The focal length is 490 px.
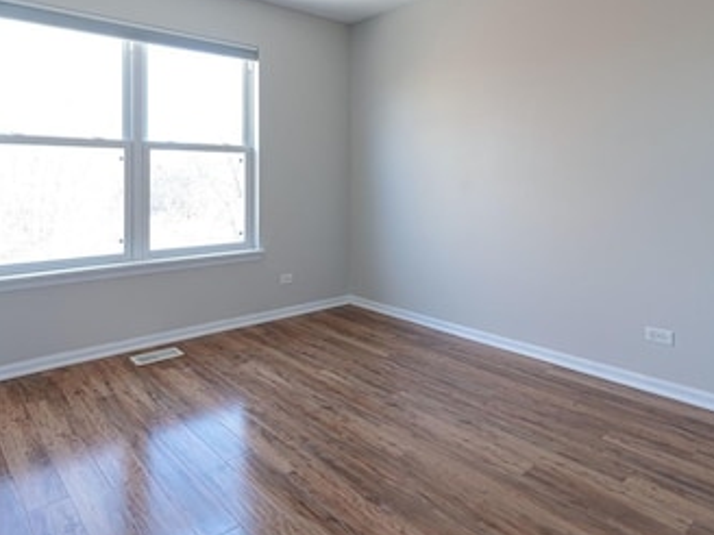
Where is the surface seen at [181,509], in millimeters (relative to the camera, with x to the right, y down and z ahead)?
(-698, 908, 2005)

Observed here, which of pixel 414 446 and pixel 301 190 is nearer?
pixel 414 446

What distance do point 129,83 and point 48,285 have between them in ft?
4.98

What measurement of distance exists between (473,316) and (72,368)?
2927 millimetres

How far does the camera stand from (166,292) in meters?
3.71

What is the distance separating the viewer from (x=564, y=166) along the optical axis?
3.40 meters

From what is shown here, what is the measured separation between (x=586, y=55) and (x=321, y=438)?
283 centimetres

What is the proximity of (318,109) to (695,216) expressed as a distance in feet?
9.86

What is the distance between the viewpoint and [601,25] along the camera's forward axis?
121 inches

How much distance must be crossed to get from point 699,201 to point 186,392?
123 inches

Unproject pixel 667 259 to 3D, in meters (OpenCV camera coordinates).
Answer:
(1.77, -0.09, 3.09)

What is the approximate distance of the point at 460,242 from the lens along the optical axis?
4084 millimetres

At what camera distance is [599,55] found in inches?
123

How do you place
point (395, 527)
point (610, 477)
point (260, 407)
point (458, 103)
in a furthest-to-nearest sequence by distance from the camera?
point (458, 103), point (260, 407), point (610, 477), point (395, 527)

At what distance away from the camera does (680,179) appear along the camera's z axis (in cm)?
296

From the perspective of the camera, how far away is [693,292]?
9.93 ft

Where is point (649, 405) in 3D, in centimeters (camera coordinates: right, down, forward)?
(159, 72, 308)

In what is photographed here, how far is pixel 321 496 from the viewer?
2128mm

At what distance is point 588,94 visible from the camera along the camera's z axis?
3209 millimetres

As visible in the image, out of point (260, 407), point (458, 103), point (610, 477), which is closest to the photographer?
point (610, 477)

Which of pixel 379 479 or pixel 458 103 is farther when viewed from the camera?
pixel 458 103

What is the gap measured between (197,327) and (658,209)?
3271 mm

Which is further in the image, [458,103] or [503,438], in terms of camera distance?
[458,103]
